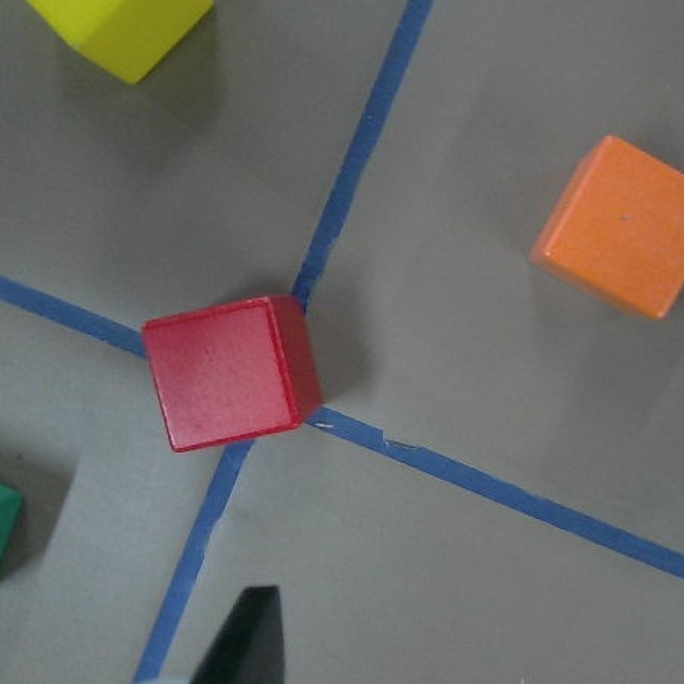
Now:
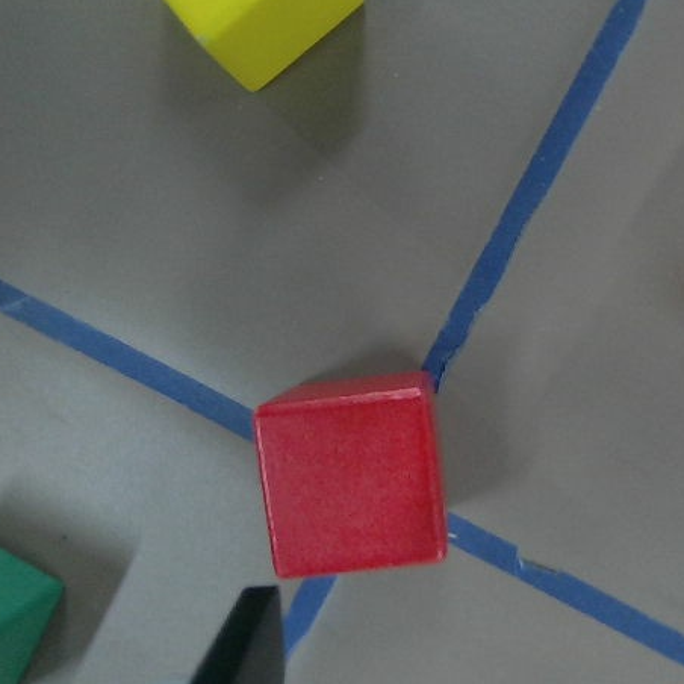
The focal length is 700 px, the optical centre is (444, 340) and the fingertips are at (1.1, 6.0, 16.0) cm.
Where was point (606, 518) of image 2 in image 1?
[451, 401]
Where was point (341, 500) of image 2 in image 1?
[214, 389]
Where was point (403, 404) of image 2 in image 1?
[255, 309]
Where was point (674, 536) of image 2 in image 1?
[507, 411]
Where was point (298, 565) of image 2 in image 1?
[187, 441]
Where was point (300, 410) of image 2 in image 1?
[177, 322]
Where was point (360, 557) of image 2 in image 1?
[232, 431]
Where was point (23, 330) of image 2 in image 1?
out of view
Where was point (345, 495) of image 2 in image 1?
[217, 384]
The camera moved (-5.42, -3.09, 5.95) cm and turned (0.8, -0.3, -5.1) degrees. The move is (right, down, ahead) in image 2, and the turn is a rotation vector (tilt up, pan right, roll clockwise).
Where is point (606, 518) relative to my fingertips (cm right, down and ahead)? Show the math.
Same point in image 1: (451, 401)
Lens distortion: small
Corrected for the turn = (451, 401) rotated by (-0.8, 0.3, 5.1) degrees = (449, 411)
Shift in x = 449 - 606 = -157 px
Pixels from centre = 449 - 444 = 5 px
Depth = (focal length * move right - pixels from centre * move ahead) / shift = (700 * (-5.42) - 5 * 5.95) / (-157) = (-3794 - 29.75) / (-157) = -3823.75 / (-157) = 24.4 cm
Right of the camera = (x - centre x) * depth / focal length = (606 - 444) * 24.4 / 700 = 5.6 cm
Down from the camera = (y - centre y) * depth / focal length = (518 - 340) * 24.4 / 700 = 6.2 cm
Offset = (right, down, depth) - fingertips = (5.6, 6.2, 24.4) - (1.1, 6.0, 16.0) = (4.5, 0.2, 8.4) cm
Would closing now pinch that exact spot? no
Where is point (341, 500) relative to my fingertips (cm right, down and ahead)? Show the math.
Same point in image 1: (214, 389)
Lens distortion: small
Corrected for the turn = (214, 389) rotated by (-0.8, 0.3, 5.1) degrees = (214, 378)
Shift in x = 214 - 341 = -127 px
Pixels from centre = 214 - 444 = -230 px
Depth = (focal length * move right - pixels from centre * move ahead) / shift = (700 * (-5.42) - (-230) * 5.95) / (-127) = (-3794 - (-1368.5)) / (-127) = -2425.5 / (-127) = 19.1 cm
Right of the camera = (x - centre x) * depth / focal length = (341 - 444) * 19.1 / 700 = -2.8 cm
Down from the camera = (y - centre y) * depth / focal length = (500 - 340) * 19.1 / 700 = 4.4 cm
Offset = (right, down, depth) - fingertips = (-2.8, 4.4, 19.1) - (1.1, 6.0, 16.0) = (-3.9, -1.6, 3.1) cm
Would closing now pinch that exact spot? no
